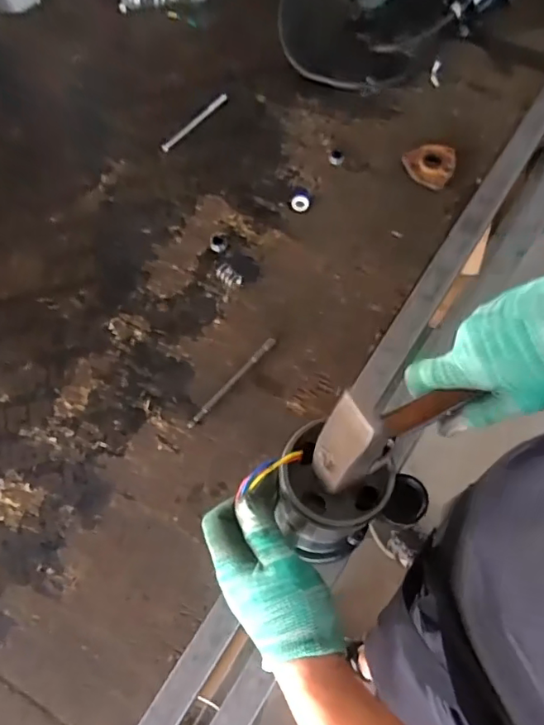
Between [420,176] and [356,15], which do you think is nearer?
[420,176]

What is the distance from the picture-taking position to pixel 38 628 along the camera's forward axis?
514mm

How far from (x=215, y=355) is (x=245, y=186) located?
10.05 inches

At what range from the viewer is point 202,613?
0.523 meters

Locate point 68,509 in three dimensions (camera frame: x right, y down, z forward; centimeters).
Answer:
(-23.7, 17.4, 57.8)

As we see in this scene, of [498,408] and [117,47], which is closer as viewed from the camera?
[498,408]

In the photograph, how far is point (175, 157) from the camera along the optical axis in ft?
2.650

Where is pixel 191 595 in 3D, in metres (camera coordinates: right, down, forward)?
(-0.089, 0.258, 0.531)

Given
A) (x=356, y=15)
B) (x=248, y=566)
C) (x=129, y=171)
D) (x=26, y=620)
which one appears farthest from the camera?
(x=356, y=15)

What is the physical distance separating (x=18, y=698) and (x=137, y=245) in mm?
570

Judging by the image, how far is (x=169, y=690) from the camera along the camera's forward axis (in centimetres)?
48.7

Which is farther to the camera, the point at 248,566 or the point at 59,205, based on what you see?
the point at 59,205

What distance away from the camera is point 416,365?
15.61 inches

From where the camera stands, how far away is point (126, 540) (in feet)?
1.839

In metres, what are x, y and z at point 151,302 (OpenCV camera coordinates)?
(-0.156, -0.065, 0.704)

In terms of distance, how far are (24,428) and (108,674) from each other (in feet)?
1.000

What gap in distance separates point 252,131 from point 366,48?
0.681 feet

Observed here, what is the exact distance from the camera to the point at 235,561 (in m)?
0.356

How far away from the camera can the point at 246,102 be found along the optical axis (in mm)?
856

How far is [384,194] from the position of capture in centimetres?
76.8

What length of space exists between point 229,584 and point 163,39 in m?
0.844

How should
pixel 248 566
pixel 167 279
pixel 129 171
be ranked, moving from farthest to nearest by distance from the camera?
pixel 129 171, pixel 167 279, pixel 248 566

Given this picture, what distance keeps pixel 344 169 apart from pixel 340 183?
21 mm
